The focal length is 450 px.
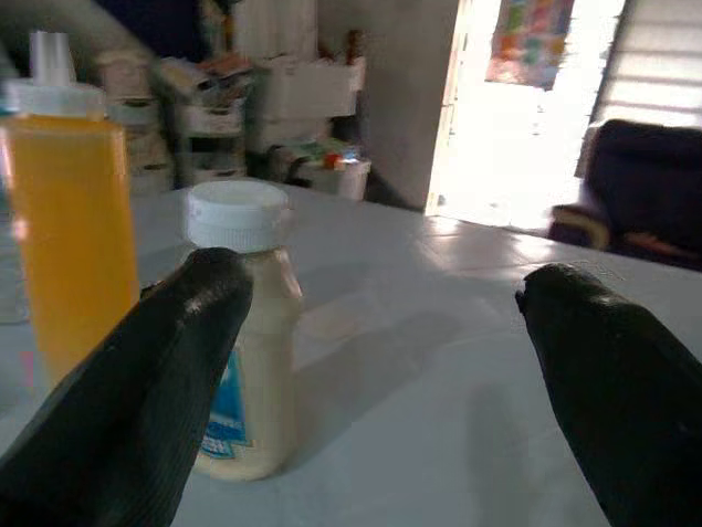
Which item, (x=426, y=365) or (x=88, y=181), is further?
(x=426, y=365)

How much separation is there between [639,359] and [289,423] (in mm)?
168

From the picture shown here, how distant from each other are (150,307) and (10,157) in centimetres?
17.2

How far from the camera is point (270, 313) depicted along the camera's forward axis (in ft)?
0.566

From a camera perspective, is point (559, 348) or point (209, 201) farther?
point (209, 201)

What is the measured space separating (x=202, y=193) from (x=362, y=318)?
0.219 m

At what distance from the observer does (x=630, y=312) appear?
0.244 ft

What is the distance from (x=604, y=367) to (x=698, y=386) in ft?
0.041

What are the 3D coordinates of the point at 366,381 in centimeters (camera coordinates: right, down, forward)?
(1.0, 7.6, 28.9)

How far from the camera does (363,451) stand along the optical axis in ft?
0.771

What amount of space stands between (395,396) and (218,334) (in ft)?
0.706

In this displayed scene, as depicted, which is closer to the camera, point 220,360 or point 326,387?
point 220,360

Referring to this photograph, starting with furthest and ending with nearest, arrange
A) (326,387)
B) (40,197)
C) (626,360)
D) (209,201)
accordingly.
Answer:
(326,387)
(40,197)
(209,201)
(626,360)

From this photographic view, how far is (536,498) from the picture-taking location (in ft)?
0.708

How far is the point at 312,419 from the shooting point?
25.2 centimetres

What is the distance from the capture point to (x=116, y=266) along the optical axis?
227 millimetres

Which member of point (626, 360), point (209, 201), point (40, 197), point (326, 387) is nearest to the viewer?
point (626, 360)

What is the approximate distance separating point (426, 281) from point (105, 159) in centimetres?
31.3

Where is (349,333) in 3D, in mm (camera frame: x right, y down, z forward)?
(-1, 53, 343)

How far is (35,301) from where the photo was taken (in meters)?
0.214

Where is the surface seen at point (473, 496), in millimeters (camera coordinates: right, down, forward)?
(59, 112, 214)

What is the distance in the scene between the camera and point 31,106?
18.9 cm

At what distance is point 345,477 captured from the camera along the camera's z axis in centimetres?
21.8
